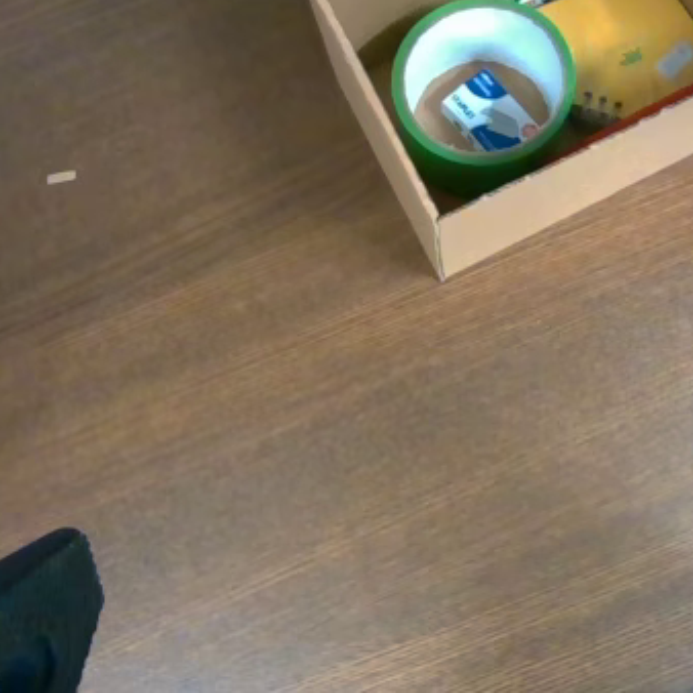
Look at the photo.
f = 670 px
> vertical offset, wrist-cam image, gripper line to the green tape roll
0.059 metres up
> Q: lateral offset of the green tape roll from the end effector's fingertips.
0.029 metres right
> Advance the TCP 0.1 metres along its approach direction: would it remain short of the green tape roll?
yes
